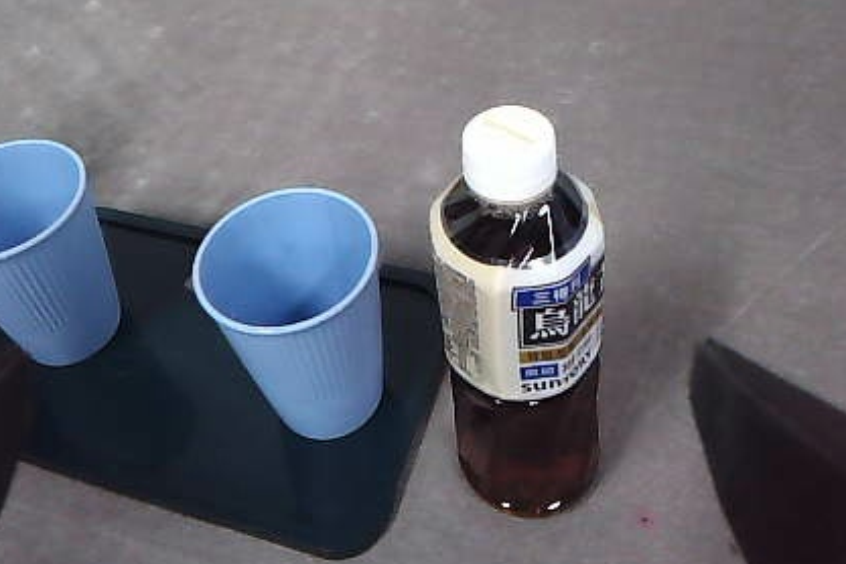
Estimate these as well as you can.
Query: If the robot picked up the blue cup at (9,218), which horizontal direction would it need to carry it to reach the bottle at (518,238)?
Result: right
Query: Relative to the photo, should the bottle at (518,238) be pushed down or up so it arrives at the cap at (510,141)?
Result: up
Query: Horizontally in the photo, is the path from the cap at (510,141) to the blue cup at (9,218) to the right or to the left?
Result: left
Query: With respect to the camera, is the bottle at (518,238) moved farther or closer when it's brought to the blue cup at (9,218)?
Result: farther
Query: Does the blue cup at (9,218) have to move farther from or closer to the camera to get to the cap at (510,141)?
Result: closer
